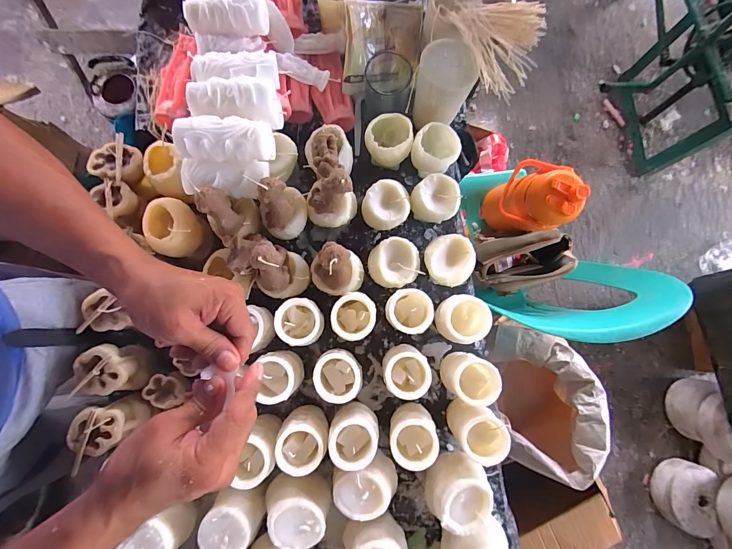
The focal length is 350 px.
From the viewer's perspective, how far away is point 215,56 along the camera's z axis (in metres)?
0.46

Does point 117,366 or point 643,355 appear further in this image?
point 643,355

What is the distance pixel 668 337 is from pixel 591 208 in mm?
548

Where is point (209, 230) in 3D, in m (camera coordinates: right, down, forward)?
(-0.244, -0.069, 0.539)

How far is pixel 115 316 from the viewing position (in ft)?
1.52

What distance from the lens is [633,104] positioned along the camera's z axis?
4.696ft

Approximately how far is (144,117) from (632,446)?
5.360 ft

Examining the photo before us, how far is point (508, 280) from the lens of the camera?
2.515 ft

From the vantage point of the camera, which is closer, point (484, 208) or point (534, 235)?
point (534, 235)

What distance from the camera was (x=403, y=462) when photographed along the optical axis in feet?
1.40

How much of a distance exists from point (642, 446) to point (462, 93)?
1334mm

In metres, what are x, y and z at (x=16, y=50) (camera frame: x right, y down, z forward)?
(-1.282, -0.822, 1.269)

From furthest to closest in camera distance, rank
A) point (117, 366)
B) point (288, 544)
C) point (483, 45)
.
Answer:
point (483, 45) → point (117, 366) → point (288, 544)

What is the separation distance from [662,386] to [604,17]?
1.53 meters

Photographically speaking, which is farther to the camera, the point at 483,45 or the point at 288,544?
the point at 483,45

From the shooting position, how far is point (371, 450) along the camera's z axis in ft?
1.42

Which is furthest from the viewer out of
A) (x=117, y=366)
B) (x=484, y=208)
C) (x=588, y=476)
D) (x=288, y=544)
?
(x=484, y=208)

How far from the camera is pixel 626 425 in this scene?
46.27 inches

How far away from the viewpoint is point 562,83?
1.41 metres

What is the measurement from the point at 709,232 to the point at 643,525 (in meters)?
1.10

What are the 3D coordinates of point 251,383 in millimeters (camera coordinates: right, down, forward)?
(-96, 92, 290)

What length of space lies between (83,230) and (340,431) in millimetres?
346

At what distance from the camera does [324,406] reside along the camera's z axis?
535mm
